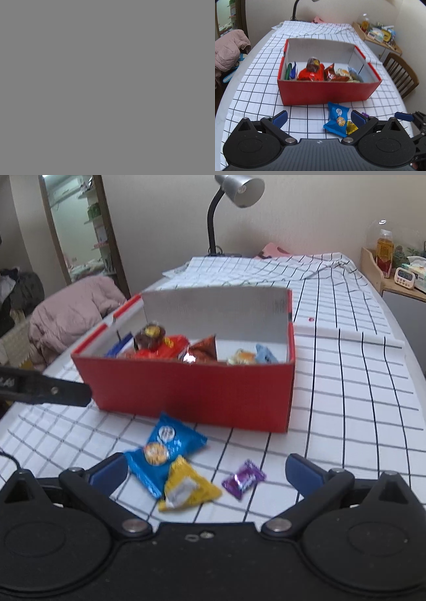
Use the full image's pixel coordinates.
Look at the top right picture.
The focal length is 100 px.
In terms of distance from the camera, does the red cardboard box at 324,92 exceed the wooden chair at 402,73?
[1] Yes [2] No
[2] No

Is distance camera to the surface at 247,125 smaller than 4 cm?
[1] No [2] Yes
[1] No

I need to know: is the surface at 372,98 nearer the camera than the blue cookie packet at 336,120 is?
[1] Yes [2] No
[2] No

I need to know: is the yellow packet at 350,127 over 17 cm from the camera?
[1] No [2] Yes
[2] Yes

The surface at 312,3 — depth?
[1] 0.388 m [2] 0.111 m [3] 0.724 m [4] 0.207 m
[3] 0.724 m

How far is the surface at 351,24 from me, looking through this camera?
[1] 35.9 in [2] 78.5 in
[1] 35.9 in

